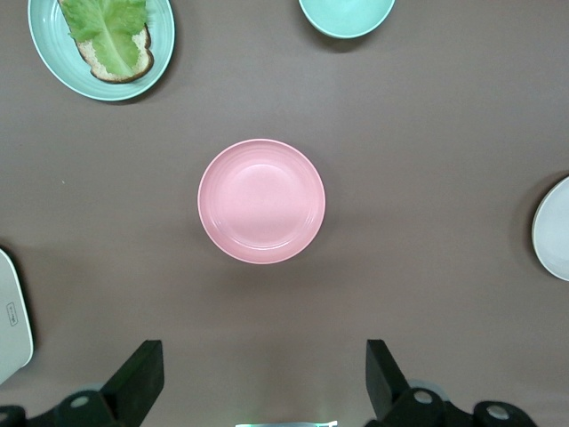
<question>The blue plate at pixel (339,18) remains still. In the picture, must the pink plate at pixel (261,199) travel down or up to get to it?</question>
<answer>Up</answer>
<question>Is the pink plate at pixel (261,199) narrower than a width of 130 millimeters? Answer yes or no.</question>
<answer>No</answer>
